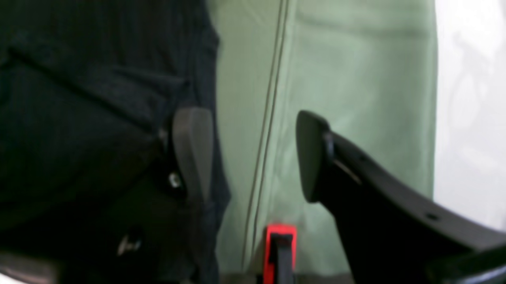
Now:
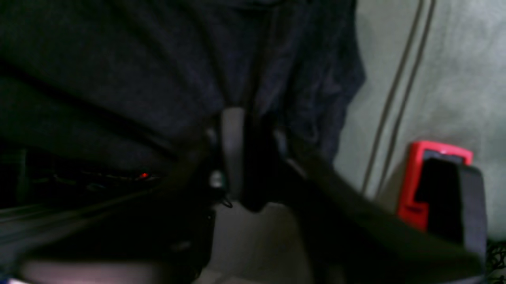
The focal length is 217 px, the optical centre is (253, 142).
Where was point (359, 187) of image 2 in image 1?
[240, 258]
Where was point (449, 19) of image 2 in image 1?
[279, 144]
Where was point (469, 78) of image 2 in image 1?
[295, 178]
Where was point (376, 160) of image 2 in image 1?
[248, 238]
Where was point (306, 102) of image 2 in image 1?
[193, 219]
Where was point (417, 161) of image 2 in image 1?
[269, 238]
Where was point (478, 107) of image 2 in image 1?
[302, 195]
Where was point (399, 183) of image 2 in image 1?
[263, 251]
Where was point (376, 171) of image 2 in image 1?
[249, 246]
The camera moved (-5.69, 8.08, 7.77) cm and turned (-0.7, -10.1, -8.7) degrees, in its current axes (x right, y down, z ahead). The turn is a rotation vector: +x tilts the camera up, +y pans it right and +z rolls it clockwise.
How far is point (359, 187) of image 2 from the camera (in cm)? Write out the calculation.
Match in image 1: (240, 258)
Lens distortion: small
Corrected for the turn = (240, 258) rotated by (0.7, 10.1, 8.7) degrees = (261, 254)
Shift in x = 261 - 359 = -98 px
Pixels from centre = 261 - 253 = 8 px
Depth = (focal length * move right - pixels from centre * move ahead) / shift = (217 * (-5.69) - 8 * 7.77) / (-98) = (-1234.73 - 62.16) / (-98) = -1296.89 / (-98) = 13.2 cm
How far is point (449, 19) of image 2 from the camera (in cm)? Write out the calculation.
Match in image 1: (279, 144)
Lens distortion: small
Corrected for the turn = (279, 144) rotated by (0.7, 10.1, 8.7) degrees = (318, 148)
Shift in x = 318 - 449 = -131 px
Pixels from centre = 318 - 253 = 65 px
Depth = (focal length * move right - pixels from centre * move ahead) / shift = (217 * (-5.69) - 65 * 7.77) / (-131) = (-1234.73 - 505.05) / (-131) = -1739.78 / (-131) = 13.3 cm
